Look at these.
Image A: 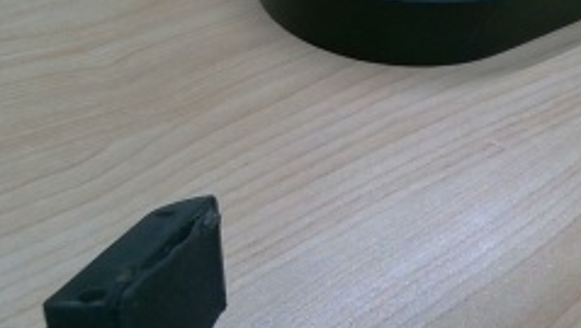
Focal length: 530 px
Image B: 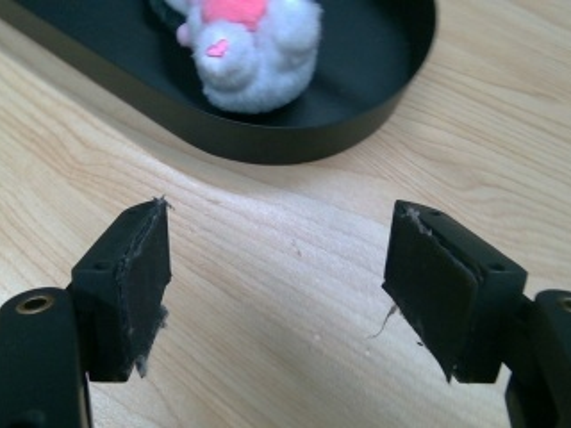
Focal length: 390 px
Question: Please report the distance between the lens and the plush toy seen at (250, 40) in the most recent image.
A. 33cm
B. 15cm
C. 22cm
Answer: B

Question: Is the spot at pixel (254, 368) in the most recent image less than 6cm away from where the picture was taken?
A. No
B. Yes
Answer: A

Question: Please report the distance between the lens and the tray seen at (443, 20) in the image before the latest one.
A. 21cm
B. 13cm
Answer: A

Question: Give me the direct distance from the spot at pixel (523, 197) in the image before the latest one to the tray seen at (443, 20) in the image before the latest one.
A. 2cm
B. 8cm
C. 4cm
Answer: B

